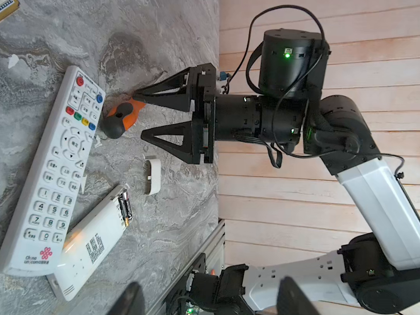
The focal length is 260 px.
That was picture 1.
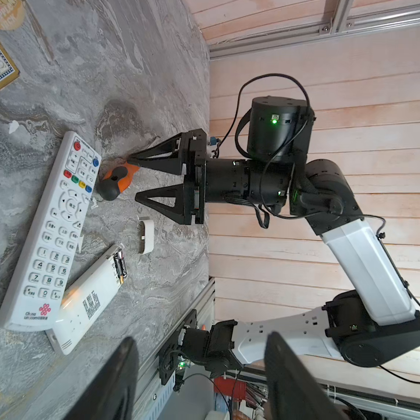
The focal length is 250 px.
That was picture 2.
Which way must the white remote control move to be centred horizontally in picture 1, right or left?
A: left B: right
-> B
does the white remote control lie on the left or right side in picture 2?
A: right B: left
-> B
